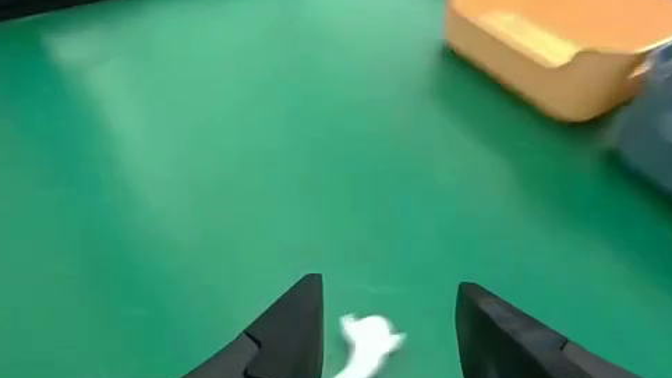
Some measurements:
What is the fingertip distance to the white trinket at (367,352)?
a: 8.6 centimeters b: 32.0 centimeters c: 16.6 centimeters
a
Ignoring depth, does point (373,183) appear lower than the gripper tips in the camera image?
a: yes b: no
b
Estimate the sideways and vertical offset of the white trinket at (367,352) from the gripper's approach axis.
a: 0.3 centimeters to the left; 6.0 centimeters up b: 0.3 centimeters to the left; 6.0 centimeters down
b
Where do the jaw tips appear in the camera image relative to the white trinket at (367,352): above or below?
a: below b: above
b
